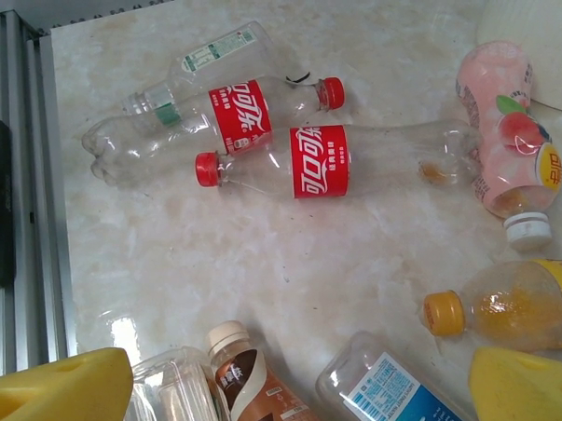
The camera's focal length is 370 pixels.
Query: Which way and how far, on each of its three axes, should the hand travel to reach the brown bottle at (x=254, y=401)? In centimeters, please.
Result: 2.7 left, then 12.4 down, then 8.9 forward
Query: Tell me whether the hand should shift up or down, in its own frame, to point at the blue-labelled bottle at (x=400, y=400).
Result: down
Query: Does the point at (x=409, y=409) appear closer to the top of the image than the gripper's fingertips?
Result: no
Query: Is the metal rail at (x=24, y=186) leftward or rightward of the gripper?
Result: left
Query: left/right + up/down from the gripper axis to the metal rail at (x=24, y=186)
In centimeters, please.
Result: 27.7 left, then 5.0 down
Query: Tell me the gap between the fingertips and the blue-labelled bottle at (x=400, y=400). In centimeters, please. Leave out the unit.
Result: 14.8
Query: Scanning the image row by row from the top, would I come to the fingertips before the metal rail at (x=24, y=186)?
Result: no
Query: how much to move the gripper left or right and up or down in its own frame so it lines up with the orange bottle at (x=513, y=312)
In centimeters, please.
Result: 14.4 right, then 8.6 down
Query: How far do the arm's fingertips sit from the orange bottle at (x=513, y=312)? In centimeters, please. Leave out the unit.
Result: 21.0
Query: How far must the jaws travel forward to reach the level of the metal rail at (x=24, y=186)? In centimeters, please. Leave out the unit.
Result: 28.1
